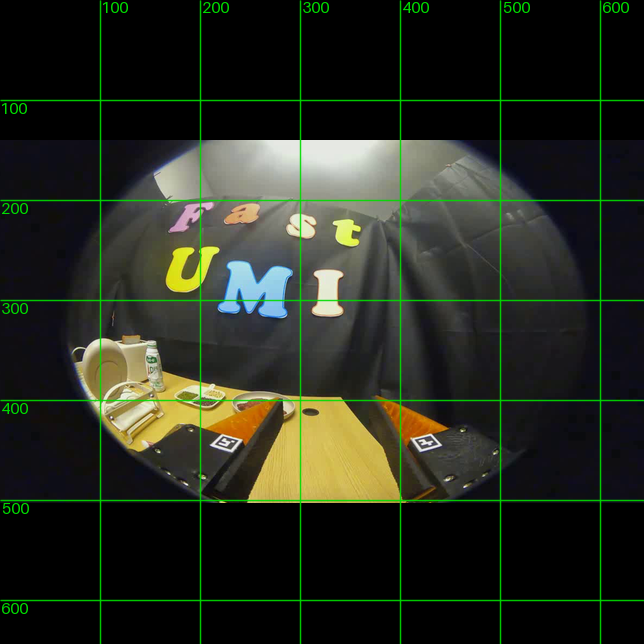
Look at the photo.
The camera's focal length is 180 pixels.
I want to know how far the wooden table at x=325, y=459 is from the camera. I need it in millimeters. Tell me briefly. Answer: 253 mm.
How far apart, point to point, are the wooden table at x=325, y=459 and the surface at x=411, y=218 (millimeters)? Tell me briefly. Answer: Around 1340 mm, point to point.
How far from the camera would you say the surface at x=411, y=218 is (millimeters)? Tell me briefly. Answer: Estimated at 836 mm.
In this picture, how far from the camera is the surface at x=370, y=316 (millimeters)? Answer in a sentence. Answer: Its depth is about 960 mm.
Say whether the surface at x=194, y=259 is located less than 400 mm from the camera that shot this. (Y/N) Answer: N
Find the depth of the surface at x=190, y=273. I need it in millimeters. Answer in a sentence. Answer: The depth is 746 mm.
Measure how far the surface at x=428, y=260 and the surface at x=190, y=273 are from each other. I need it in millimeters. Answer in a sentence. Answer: It's about 1259 mm.
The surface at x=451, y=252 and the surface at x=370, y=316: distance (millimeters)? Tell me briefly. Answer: About 587 mm.
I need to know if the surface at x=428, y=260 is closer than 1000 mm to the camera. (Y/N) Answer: Y
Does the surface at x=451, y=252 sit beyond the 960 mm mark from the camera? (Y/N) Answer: N
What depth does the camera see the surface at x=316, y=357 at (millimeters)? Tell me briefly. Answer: 868 mm from the camera.
